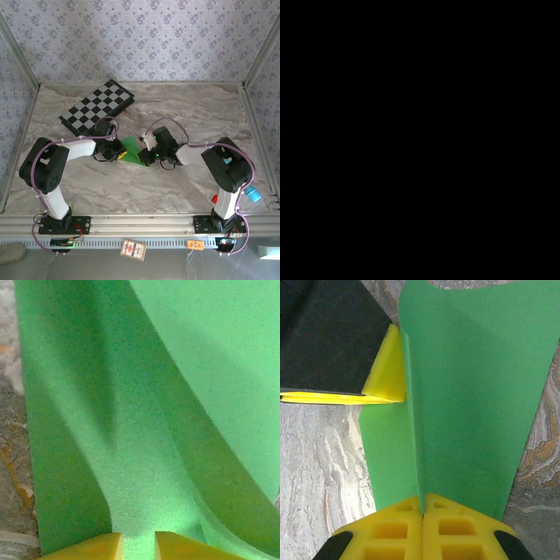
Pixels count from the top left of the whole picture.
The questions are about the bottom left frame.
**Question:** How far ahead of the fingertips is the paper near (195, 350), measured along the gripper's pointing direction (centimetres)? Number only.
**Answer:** 0.9

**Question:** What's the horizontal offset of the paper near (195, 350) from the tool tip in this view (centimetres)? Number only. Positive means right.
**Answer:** +1.4

